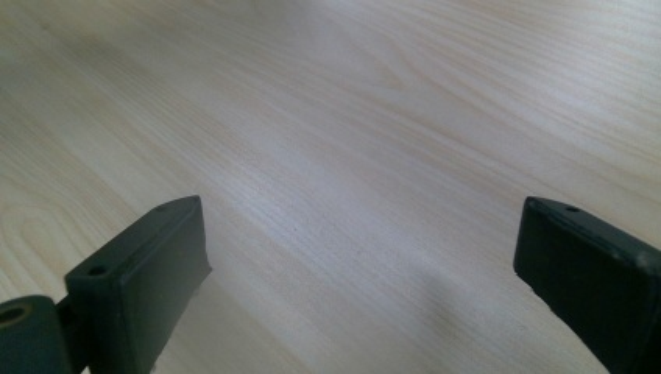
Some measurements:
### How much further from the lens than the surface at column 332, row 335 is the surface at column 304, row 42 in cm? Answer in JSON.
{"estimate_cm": 6.9}

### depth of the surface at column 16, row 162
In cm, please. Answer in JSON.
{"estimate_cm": 16.4}

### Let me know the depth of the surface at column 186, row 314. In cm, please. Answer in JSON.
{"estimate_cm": 13.0}

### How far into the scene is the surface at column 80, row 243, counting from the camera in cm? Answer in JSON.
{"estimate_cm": 14.4}

